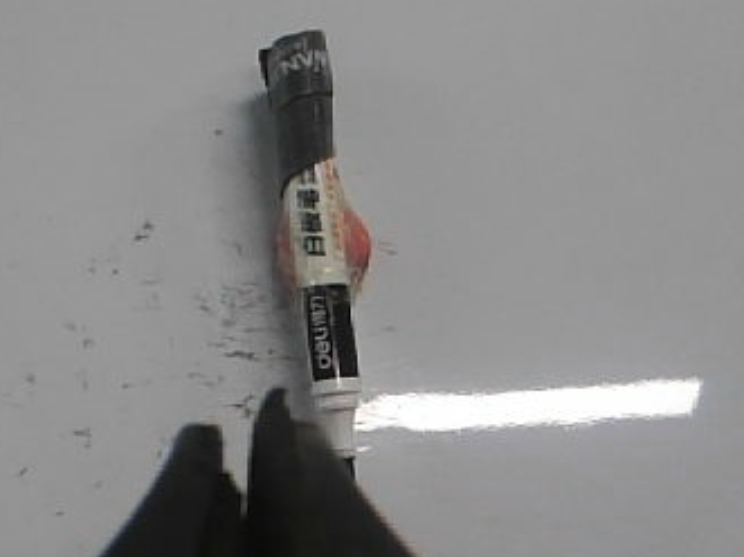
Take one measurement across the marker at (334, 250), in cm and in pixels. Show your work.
True size ~ 2.9 cm
Endpoints: (278, 258), (372, 246)
Size in pixels = sqrt((372 - 278)**2 + (258 - 246)**2) = 95 px
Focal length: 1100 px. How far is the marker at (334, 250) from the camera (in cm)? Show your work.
Depth = focal length * true size / size in pixels = 1100 * 2.9 / 95 = 33.6 cm
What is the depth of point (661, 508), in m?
0.336
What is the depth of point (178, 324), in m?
0.349
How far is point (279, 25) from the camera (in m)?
0.370
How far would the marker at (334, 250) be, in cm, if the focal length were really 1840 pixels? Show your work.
Depth = focal length * true size / size in pixels = 1840 * 2.9 / 95 = 56.2 cm
